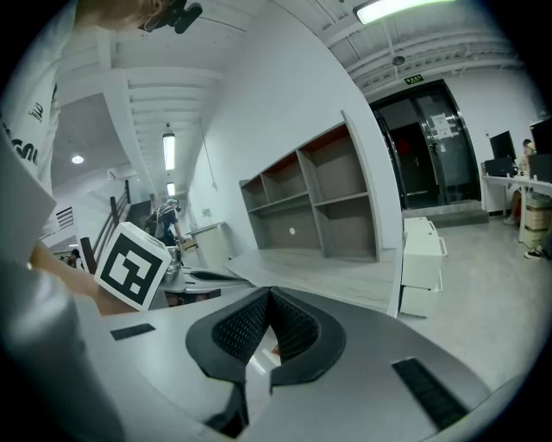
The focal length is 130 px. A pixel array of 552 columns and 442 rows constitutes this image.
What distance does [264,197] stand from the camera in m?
1.027

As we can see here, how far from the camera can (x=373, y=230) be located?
20.51 inches

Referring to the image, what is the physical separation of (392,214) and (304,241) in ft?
1.753

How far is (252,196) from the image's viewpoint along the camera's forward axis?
3.557 feet

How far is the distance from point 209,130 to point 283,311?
213.3cm

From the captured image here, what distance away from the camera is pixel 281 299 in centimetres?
8.9

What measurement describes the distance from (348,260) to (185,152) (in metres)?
3.378

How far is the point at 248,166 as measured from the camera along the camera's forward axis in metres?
1.066

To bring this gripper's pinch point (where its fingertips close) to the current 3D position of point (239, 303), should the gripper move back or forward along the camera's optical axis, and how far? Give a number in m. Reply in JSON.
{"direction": "back", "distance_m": 0.028}

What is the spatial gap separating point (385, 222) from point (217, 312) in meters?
0.671

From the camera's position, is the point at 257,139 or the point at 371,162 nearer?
the point at 371,162

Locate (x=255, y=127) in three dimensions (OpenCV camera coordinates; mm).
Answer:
(-148, -727, 875)

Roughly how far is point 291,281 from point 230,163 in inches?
50.20

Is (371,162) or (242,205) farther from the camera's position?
(242,205)

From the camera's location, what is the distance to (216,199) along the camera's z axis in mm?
1859

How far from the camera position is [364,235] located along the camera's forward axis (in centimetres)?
55.8

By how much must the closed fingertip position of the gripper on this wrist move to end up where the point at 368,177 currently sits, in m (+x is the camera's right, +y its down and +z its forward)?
(0.357, -0.216, 0.303)

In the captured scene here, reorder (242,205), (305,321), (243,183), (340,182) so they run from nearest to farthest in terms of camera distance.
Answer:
(305,321)
(340,182)
(243,183)
(242,205)

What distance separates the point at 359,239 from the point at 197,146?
2.685m

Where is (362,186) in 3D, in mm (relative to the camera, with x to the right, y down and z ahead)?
(394, -157, 508)

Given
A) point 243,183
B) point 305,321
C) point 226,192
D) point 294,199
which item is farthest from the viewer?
point 226,192

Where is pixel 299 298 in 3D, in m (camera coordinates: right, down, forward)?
(0.018, 0.057, 0.086)

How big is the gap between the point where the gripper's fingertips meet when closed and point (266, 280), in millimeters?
517

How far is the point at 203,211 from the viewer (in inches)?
75.60

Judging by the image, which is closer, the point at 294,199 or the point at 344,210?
the point at 344,210

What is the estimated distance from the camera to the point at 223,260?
1487mm

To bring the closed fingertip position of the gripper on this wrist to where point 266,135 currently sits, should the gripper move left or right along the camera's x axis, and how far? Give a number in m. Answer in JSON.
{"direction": "left", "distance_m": 0.055}
